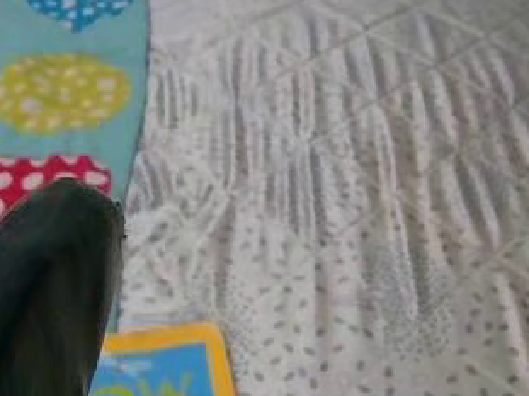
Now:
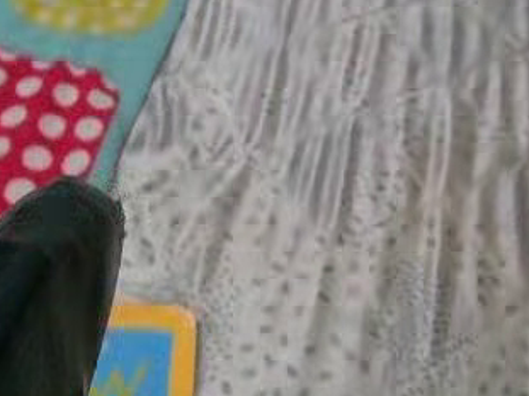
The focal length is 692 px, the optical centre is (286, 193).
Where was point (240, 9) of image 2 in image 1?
[192, 85]
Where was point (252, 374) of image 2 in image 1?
[277, 361]
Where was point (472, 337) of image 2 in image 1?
[449, 292]
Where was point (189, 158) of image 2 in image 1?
[181, 209]
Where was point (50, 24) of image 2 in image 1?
[37, 129]
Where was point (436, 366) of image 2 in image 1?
[426, 320]
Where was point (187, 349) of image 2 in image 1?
[219, 353]
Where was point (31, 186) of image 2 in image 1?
hidden
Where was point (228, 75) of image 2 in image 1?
[196, 138]
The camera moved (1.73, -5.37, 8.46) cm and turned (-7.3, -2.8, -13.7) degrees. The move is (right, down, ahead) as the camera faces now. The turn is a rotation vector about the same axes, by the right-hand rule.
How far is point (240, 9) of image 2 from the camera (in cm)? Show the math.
Same point in image 1: (192, 85)
Lens distortion: small
Without the rotation = (192, 85) rotated by (7.3, 2.8, 13.7) degrees = (263, -22)
Parallax in y = -22 - 9 = -31 px
Pixels from centre = -22 - 193 = -215 px
Depth = (focal length * move down - pixels from centre * move ahead) / parallax = (692 * (-5.37) - (-215) * 8.46) / (-31) = (-3716.04 - (-1818.9)) / (-31) = -1897.14 / (-31) = 61.2 cm
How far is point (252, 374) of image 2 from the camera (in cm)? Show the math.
Same point in image 1: (277, 361)
Lens distortion: small
Without the rotation = (277, 361) rotated by (7.3, 2.8, 13.7) degrees = (282, 268)
Parallax in y = 268 - 374 = -106 px
Pixels from centre = 268 - 193 = 75 px
Depth = (focal length * move down - pixels from centre * move ahead) / parallax = (692 * (-5.37) - 75 * 8.46) / (-106) = (-3716.04 - 634.5) / (-106) = -4350.54 / (-106) = 41.0 cm
